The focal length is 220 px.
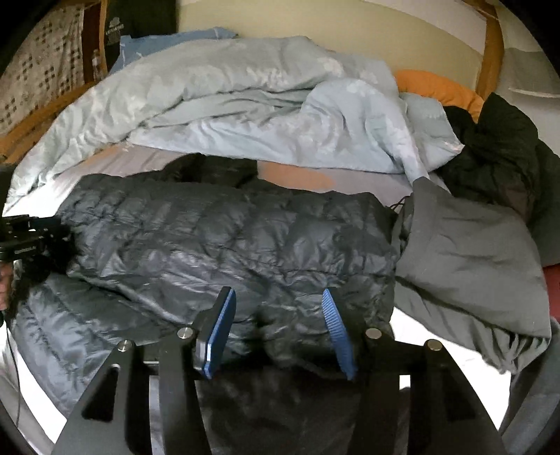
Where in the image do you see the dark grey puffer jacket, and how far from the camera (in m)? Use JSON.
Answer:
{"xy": [228, 245], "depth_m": 0.201}

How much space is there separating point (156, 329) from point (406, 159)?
0.468 m

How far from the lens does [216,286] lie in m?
0.174

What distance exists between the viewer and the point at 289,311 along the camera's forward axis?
172 millimetres

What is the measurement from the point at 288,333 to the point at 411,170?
0.387 m

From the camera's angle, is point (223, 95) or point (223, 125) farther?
point (223, 95)

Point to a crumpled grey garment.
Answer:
(466, 252)

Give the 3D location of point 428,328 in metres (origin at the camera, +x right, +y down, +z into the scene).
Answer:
(0.165, 0.101, 0.180)

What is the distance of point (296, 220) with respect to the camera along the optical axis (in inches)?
8.57

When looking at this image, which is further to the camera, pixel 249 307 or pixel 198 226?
pixel 198 226

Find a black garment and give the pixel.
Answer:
(496, 146)

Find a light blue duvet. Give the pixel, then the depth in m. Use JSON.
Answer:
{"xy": [245, 102], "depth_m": 0.483}

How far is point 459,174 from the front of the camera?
1.116 ft

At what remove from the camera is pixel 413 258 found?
0.176m

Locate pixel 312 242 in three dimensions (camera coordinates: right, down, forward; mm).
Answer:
(30, 6, 197)

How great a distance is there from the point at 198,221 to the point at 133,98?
0.561m

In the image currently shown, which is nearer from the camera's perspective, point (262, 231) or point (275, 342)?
point (275, 342)

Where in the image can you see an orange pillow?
(437,87)

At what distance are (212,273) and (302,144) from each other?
0.315m

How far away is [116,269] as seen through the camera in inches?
6.89

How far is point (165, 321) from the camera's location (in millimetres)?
144

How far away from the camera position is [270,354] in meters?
0.133
